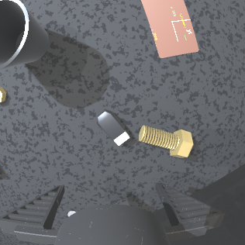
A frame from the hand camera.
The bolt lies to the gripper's right.
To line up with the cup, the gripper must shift left.
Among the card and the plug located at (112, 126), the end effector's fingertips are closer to the plug.
